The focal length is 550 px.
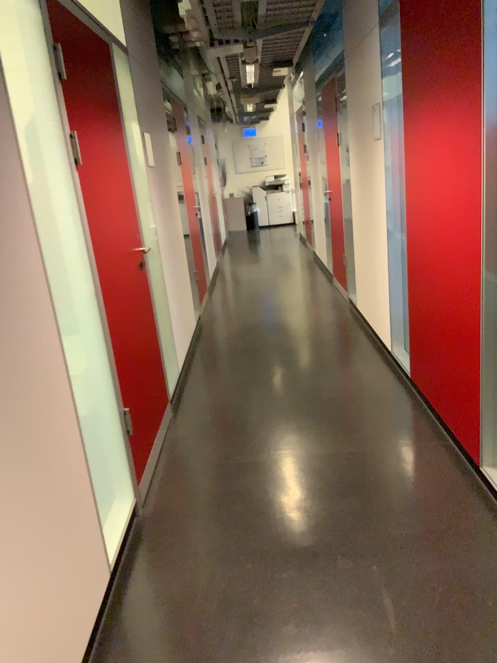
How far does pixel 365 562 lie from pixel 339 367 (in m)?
1.97

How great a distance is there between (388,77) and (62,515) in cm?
293

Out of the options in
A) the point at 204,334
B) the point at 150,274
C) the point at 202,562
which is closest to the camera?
the point at 202,562

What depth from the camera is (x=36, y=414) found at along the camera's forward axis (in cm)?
151

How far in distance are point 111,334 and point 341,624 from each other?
1461 millimetres

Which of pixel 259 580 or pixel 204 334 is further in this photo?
pixel 204 334

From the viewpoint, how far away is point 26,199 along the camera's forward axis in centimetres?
150

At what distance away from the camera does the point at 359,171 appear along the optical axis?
13.3ft

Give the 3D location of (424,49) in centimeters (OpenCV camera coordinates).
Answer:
(79, -123, 248)

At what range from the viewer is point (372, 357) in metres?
4.00

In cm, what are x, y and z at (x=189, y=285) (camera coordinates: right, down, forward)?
(-52, -35, 491)

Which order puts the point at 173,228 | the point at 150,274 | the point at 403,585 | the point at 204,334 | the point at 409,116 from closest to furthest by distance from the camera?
the point at 403,585, the point at 409,116, the point at 150,274, the point at 173,228, the point at 204,334

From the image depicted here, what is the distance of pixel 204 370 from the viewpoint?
413 centimetres

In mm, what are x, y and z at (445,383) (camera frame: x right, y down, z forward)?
(965, 288, 2697)

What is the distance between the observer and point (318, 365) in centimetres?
400

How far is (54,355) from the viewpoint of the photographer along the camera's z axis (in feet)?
5.48

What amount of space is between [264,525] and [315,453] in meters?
0.62

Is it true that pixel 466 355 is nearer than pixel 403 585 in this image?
No

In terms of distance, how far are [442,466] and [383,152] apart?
2025 mm

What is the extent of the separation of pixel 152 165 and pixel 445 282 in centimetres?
229

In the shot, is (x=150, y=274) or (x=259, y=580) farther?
(x=150, y=274)

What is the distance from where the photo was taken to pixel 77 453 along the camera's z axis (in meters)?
1.75

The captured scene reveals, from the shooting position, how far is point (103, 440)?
6.93ft
